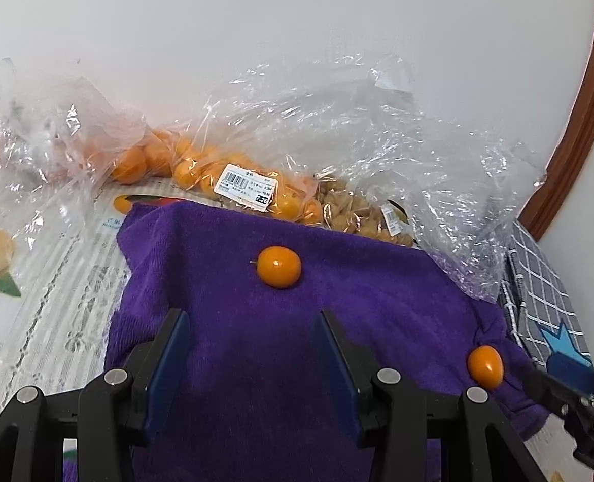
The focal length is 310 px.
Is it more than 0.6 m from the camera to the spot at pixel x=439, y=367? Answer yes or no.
No
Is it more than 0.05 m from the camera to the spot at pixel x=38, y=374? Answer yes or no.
Yes
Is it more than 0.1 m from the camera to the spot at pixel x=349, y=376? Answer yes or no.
No
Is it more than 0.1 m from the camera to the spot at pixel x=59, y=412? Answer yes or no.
No
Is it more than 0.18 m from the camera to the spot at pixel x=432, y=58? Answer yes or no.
Yes
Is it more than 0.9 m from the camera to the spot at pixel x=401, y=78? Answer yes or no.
No
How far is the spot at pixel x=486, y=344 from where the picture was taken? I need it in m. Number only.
0.261
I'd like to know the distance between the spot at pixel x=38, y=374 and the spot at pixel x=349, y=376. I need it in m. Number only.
0.156
